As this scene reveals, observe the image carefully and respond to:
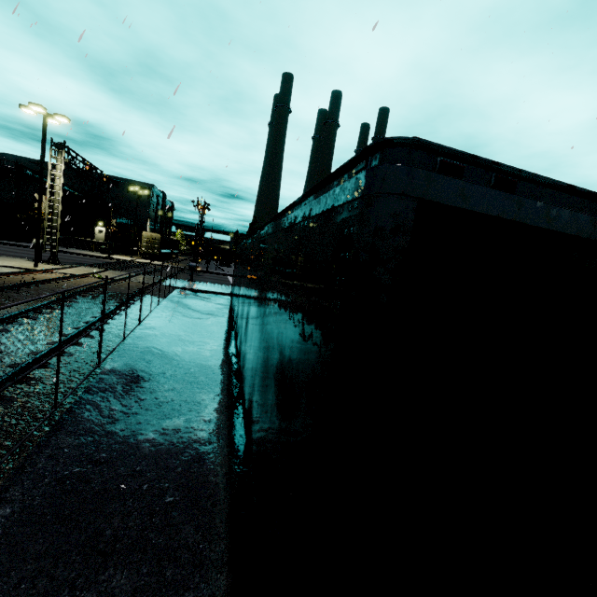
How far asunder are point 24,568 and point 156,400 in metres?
3.67

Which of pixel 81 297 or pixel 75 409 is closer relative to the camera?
pixel 75 409

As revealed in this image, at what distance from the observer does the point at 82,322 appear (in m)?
9.82

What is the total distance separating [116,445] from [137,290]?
12.7 metres

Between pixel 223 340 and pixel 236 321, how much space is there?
373 cm

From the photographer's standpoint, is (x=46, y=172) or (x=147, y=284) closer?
(x=147, y=284)

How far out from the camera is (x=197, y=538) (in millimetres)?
3645

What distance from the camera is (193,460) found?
4.97 m

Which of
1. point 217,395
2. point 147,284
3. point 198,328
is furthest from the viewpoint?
point 147,284

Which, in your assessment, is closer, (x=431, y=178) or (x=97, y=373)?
(x=431, y=178)

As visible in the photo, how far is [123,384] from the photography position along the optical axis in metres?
6.87

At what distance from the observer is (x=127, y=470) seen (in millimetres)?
4527

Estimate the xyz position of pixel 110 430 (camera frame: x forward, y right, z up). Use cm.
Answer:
(539, -339, -238)

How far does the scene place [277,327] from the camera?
283cm

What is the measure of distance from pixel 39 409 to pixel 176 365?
3.71m

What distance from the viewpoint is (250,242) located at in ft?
23.7

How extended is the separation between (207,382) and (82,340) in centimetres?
369

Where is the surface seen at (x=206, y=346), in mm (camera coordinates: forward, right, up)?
(10906, -3357, -1755)

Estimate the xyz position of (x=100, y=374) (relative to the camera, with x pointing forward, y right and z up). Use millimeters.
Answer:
(6883, -4571, -1753)

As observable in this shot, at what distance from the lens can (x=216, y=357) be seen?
9.93m

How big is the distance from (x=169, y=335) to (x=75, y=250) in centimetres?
4047

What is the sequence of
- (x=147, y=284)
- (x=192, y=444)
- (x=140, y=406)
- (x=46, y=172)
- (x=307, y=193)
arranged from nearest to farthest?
(x=307, y=193)
(x=192, y=444)
(x=140, y=406)
(x=147, y=284)
(x=46, y=172)

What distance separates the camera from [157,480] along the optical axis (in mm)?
4426
